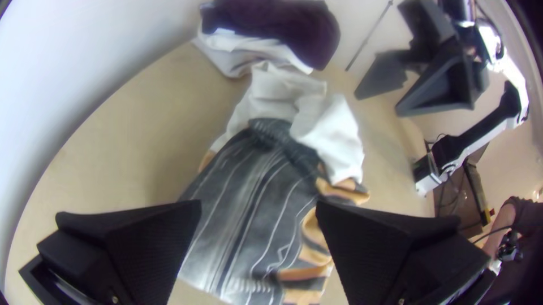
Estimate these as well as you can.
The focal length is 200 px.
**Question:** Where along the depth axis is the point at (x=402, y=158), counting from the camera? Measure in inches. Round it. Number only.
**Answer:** 15

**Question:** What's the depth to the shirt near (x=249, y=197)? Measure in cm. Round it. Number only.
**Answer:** 18

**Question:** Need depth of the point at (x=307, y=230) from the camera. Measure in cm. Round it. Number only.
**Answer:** 18

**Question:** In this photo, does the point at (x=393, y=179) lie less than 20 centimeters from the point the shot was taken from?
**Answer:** No.

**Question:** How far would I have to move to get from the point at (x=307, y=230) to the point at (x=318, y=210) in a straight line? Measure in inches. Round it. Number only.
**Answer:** 3

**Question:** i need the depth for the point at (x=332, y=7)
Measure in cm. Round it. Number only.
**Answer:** 78

